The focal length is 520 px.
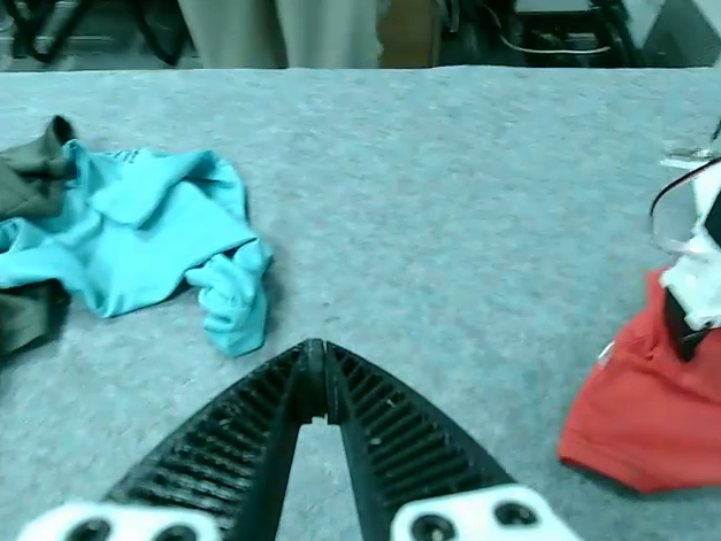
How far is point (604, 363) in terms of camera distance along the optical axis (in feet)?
1.07

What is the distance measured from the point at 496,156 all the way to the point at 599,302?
158 millimetres

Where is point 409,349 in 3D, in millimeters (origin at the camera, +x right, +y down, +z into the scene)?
(34, 55, 365)

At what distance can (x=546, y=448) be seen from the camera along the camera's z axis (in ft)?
1.07

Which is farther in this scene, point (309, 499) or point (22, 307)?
point (22, 307)

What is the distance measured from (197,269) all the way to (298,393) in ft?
0.93

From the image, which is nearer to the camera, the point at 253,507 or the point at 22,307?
the point at 253,507

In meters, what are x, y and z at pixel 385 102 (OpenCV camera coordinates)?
(0.025, -0.164, 0.512)

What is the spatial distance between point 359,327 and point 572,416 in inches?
5.79

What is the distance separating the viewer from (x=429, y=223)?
0.43 meters

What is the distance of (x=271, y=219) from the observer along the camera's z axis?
436 mm

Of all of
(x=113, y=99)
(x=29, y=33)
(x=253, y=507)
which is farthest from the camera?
(x=29, y=33)

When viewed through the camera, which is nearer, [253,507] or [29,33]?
[253,507]

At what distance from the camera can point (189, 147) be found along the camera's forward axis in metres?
0.49

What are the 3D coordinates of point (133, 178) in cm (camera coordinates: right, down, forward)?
(-18.8, -7.6, 42.8)

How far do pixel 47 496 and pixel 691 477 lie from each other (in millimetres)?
379

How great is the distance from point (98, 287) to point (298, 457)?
19.9cm

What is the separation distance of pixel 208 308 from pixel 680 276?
0.28 meters

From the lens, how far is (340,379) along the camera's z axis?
119 mm

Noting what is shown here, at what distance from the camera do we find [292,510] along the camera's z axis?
1.023 feet

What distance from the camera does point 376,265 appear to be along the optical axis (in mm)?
406

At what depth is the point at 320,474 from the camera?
12.69 inches

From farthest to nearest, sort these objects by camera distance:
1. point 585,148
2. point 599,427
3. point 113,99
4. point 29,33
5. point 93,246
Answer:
point 29,33 > point 113,99 > point 585,148 > point 93,246 > point 599,427
